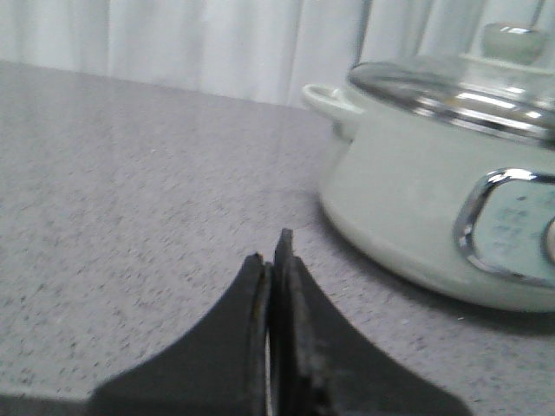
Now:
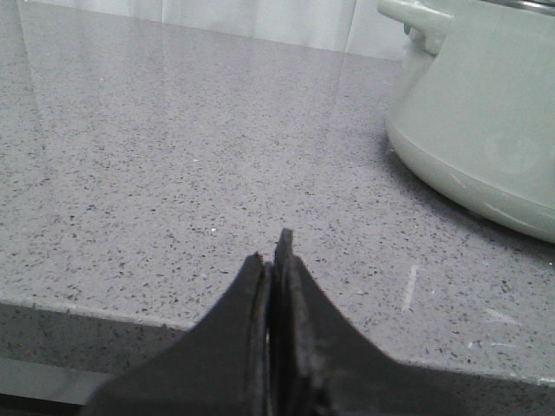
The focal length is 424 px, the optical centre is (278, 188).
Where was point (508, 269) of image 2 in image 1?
[424, 326]
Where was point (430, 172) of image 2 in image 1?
[356, 237]
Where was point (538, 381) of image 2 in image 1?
out of view
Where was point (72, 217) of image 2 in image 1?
[23, 299]
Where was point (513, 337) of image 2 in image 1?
hidden
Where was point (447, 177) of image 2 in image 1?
[370, 242]
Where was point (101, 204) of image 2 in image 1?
[51, 283]
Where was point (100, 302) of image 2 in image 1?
[53, 385]
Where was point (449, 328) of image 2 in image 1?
hidden
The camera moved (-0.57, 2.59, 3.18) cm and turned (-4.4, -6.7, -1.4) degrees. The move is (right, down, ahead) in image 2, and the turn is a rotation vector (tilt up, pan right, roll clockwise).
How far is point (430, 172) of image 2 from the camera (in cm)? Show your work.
Same point in image 1: (356, 237)
Lens distortion: small
Without the rotation = (356, 237) rotated by (4.4, 6.7, 1.4) degrees = (407, 208)
Shift in y = 208 - 172 = 36 px
Pixels from centre = 208 - 188 = 20 px
Depth = (focal length * move down - pixels from centre * move ahead) / shift = (424 * 2.59 - 20 * 3.18) / 36 = (1098.16 - 63.6) / 36 = 1034.56 / 36 = 28.7 cm
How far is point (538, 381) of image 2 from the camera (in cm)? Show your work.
Same point in image 1: out of view, so can't triangulate
Depth: about 18.1 cm
